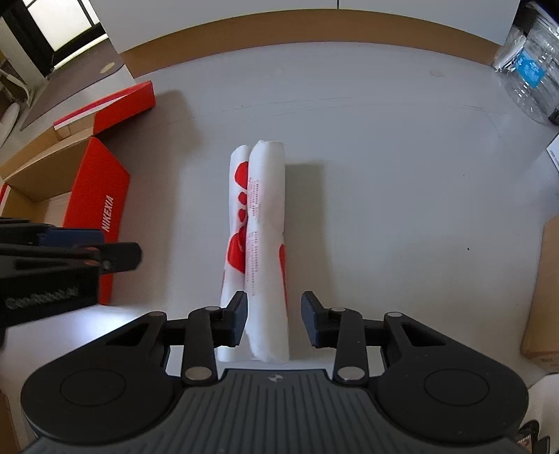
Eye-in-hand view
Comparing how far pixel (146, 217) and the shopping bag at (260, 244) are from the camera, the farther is pixel (146, 217).
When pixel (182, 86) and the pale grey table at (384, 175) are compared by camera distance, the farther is pixel (182, 86).
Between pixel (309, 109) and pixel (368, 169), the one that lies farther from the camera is pixel (309, 109).
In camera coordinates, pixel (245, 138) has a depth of thirty-six centimetres.
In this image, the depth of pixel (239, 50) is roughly forty-six centimetres.
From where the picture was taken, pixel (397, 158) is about thirty-two centimetres away.
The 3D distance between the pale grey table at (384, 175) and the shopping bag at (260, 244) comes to nineteen centimetres.
